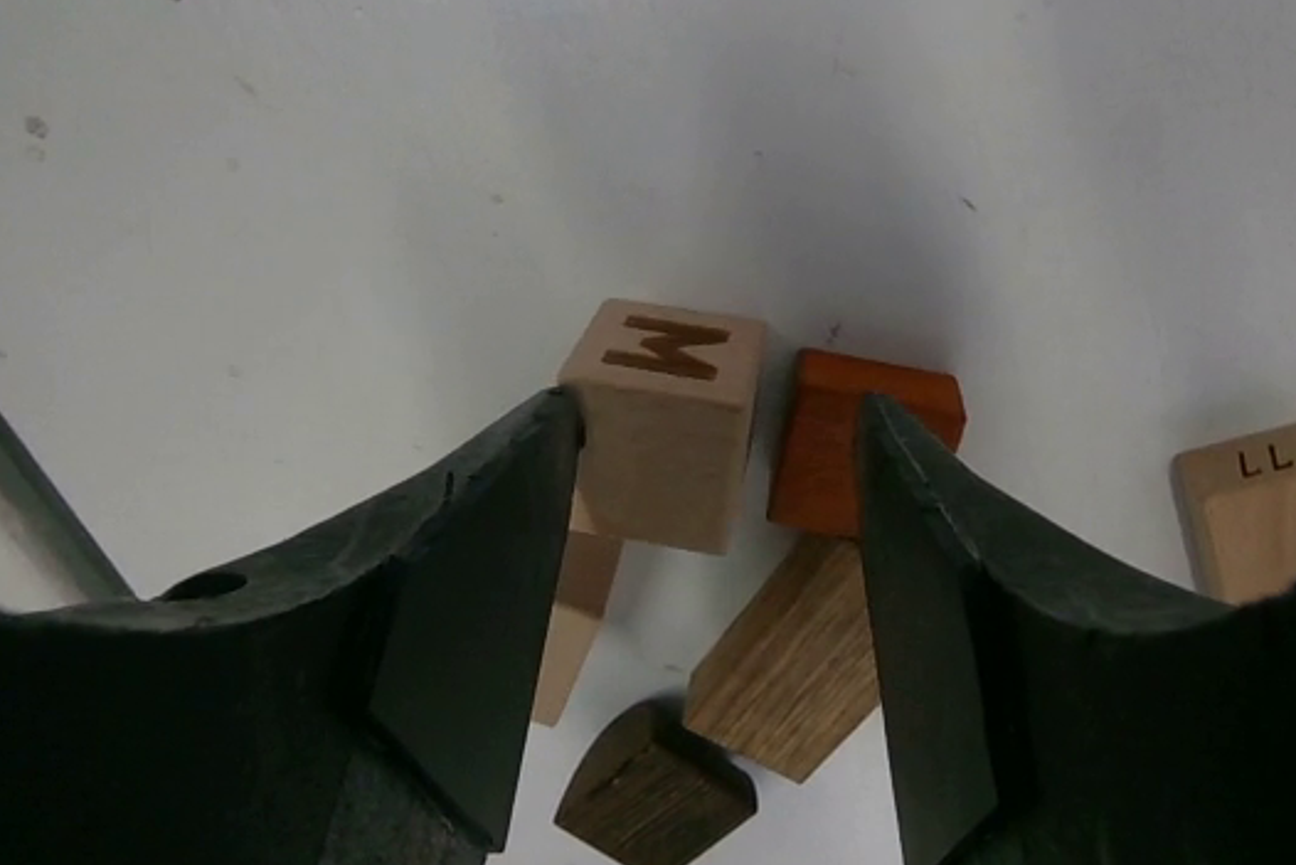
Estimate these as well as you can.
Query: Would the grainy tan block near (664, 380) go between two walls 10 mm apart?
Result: no
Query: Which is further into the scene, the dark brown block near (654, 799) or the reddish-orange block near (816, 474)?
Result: the dark brown block
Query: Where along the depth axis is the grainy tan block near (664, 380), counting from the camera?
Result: 151 mm
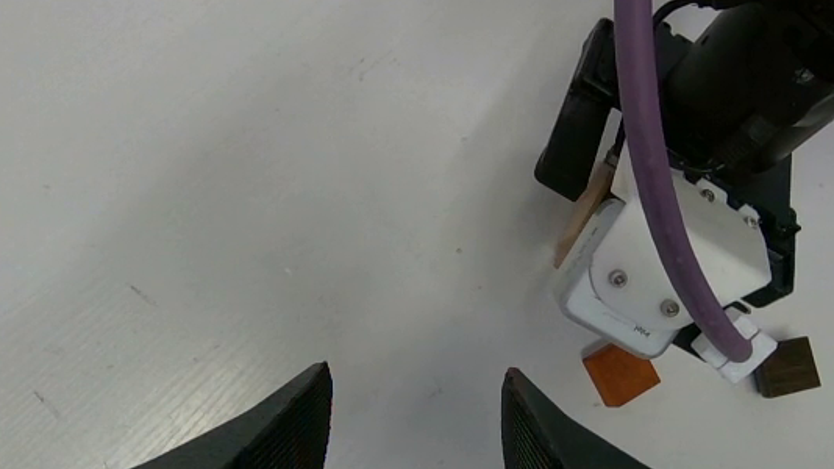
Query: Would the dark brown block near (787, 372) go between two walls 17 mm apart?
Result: no
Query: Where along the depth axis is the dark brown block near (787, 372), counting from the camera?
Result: 341 mm
